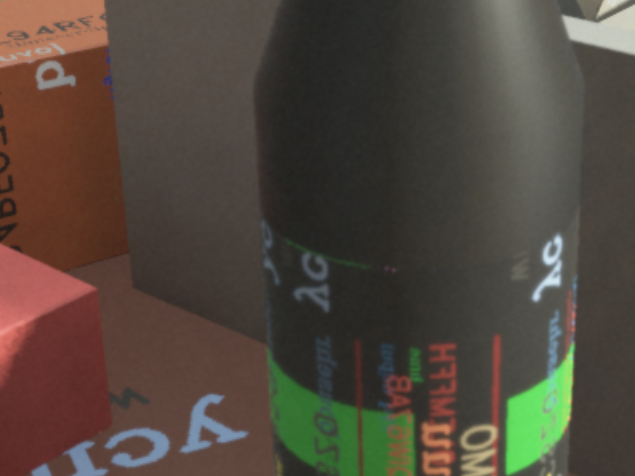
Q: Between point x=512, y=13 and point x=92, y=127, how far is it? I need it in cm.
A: 26.6 cm
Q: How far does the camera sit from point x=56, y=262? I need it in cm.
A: 49.8 cm
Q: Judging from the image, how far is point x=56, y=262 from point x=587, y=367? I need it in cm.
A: 20.1 cm
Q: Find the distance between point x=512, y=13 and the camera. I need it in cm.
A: 24.2 cm
